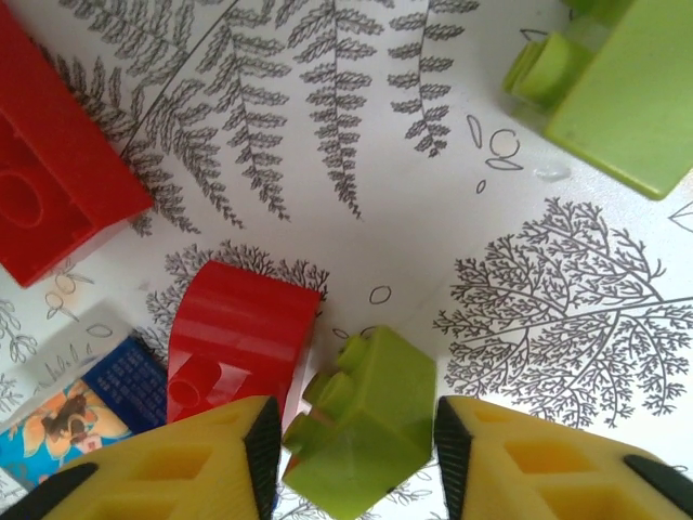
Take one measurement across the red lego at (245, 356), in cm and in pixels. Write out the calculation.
Physical size ≈ 3.2 cm
Opposite edges: (170, 335), (296, 371)
Apparent size = √((296 − 170)² + (371 − 335)²) = 131 px
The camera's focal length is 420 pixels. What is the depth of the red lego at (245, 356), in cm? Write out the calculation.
Distance from the camera = focal length × physical size ÷ apparent size = 420 × 3.2 ÷ 131 = 10.3 cm
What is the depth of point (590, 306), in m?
0.10
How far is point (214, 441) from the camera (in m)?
0.07
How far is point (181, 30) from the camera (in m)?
0.09
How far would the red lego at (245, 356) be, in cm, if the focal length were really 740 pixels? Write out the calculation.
Distance from the camera = focal length × physical size ÷ apparent size = 740 × 3.2 ÷ 131 = 18.1 cm
